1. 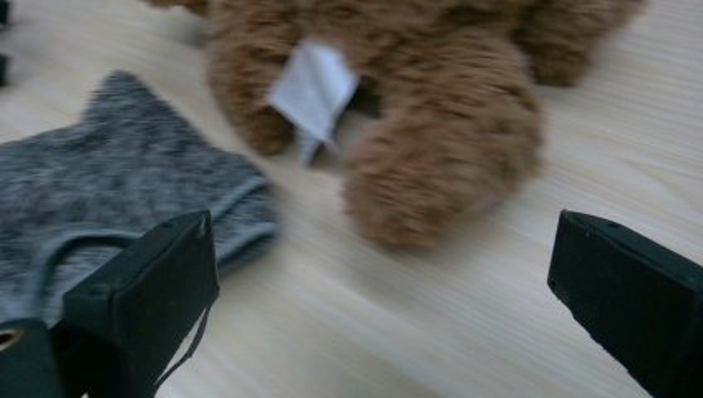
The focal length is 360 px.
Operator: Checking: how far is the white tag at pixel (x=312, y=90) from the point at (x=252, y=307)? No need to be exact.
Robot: 0.11 m
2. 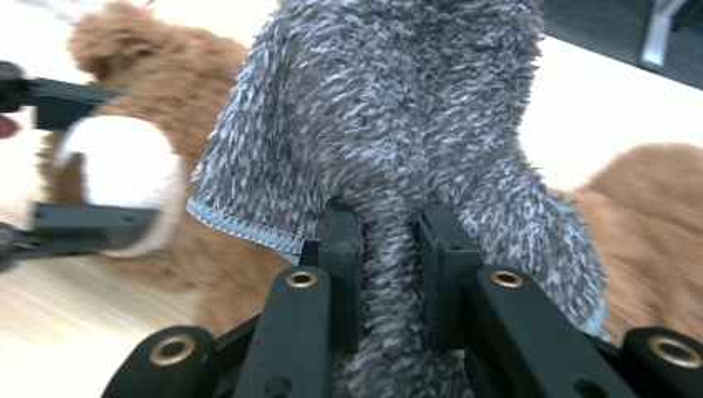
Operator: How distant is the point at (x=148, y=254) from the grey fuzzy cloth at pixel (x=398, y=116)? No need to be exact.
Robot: 0.13 m
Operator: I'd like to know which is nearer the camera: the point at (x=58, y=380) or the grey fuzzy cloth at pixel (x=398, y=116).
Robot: the grey fuzzy cloth at pixel (x=398, y=116)
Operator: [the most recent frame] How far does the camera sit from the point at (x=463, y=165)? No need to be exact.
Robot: 0.10 m
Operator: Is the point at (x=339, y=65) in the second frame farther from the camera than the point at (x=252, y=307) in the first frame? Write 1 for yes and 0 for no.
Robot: 0
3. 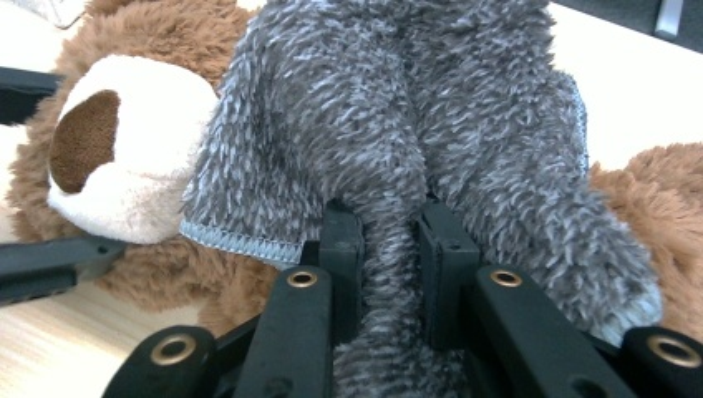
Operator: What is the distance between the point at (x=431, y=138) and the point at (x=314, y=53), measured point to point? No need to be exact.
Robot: 0.04 m
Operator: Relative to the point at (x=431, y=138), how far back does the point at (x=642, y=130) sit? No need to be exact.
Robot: 0.16 m
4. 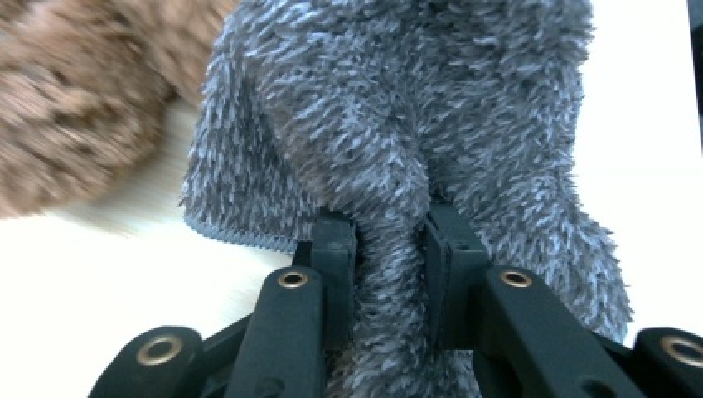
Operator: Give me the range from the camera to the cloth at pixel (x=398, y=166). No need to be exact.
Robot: 0.08 m
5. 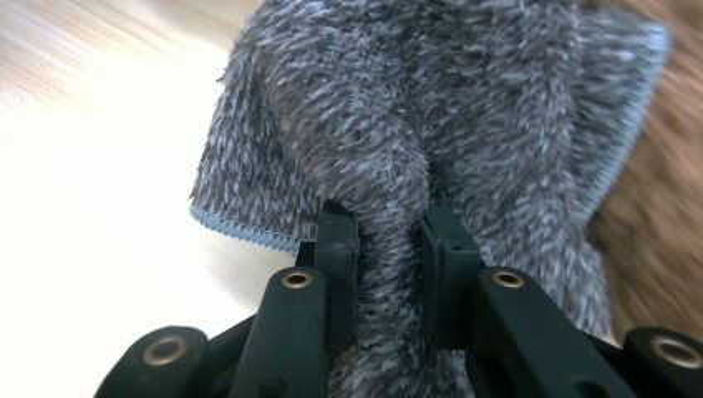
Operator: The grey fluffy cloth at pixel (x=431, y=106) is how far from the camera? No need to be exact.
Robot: 0.09 m
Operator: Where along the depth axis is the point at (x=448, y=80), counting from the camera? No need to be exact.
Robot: 0.09 m
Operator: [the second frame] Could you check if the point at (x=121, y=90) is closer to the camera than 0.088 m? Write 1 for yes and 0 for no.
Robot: 0
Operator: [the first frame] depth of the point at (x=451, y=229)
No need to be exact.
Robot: 0.17 m
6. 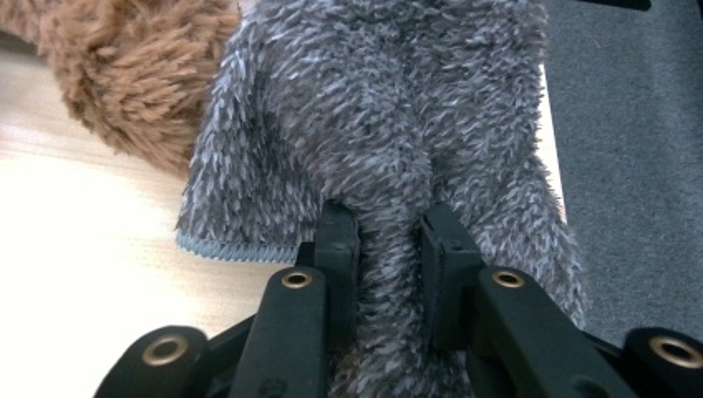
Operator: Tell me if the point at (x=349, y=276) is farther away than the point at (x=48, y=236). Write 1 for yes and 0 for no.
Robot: 0
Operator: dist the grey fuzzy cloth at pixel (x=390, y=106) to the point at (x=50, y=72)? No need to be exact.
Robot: 0.17 m
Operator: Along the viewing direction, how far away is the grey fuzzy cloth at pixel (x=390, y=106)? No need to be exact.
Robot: 0.09 m
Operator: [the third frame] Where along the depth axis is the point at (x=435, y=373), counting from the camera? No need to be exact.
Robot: 0.08 m
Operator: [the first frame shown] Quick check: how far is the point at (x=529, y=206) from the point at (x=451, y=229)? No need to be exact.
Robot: 0.04 m
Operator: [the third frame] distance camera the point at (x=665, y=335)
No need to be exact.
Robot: 0.06 m
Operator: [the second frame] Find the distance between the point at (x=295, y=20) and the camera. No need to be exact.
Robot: 0.09 m
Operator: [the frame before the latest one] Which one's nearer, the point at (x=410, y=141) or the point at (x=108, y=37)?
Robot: the point at (x=410, y=141)
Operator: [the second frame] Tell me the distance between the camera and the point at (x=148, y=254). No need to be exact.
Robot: 0.16 m
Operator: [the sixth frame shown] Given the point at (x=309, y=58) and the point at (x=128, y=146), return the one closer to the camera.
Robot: the point at (x=309, y=58)
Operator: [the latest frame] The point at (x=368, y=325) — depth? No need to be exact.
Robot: 0.08 m
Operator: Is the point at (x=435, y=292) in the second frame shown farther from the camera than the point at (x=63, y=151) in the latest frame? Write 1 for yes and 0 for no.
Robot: 0
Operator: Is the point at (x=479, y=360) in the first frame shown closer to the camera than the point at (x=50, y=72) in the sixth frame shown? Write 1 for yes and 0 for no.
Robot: 1
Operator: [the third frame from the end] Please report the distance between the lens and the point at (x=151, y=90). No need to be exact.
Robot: 0.14 m
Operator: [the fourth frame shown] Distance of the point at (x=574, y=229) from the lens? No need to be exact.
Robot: 0.09 m
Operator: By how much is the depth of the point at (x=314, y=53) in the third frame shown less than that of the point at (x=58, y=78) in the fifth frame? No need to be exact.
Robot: 0.06 m
